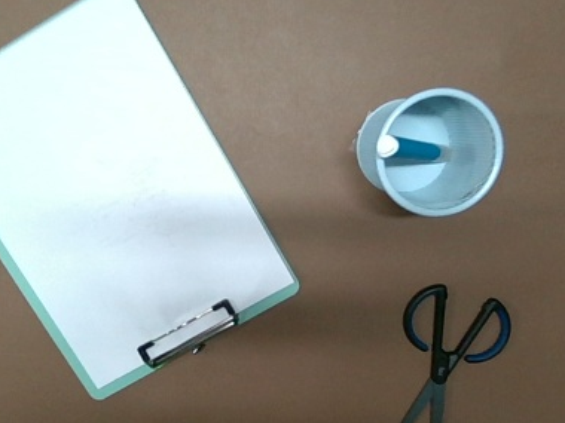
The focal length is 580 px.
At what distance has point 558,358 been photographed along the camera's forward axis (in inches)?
21.10

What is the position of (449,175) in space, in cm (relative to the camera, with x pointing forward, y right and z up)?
(48.1, 13.7, 2.9)

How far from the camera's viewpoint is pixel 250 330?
522 mm

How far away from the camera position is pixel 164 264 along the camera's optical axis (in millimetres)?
509

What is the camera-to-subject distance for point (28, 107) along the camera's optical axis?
48.9cm

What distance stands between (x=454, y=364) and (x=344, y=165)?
0.690 feet

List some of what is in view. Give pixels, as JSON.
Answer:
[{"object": "pale blue mesh cup", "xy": [431, 155]}]

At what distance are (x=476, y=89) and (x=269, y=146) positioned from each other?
0.602 ft

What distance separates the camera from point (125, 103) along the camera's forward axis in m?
0.491

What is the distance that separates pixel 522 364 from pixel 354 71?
31.0 centimetres

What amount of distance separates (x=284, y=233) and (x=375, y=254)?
83 mm

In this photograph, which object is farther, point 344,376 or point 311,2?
point 344,376

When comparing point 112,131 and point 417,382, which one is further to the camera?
point 417,382

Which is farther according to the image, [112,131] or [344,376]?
[344,376]

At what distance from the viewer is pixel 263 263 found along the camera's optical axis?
512 mm

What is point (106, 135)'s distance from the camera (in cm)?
49.4

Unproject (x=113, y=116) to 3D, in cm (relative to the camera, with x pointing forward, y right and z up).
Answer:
(49.2, -14.5, 8.1)

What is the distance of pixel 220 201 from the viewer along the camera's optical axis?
50.4 cm
